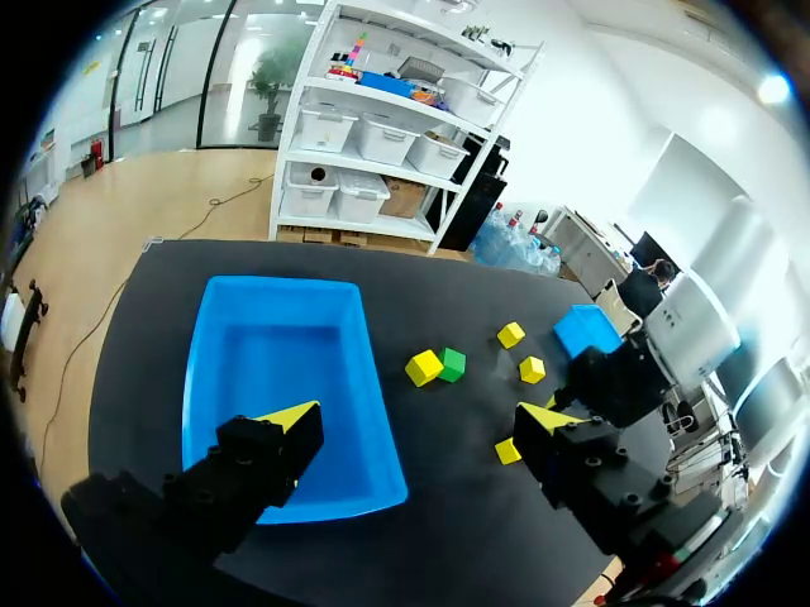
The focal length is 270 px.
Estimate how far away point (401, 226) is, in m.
1.706
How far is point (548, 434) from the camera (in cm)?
8.3
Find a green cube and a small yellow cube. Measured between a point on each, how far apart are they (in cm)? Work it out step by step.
Green cube: pixel (453, 361), depth ≈ 33.5 cm
Small yellow cube: pixel (533, 369), depth ≈ 38.2 cm
Offset across the image ≈ 13.8 cm
Depth offset = 38.2 - 33.5 = 4.7 cm
Distance = sqrt(offset across the image^2 + depth offset^2) = sqrt(13.8^2 + 4.7^2) = 14.6 cm
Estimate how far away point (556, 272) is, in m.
1.828
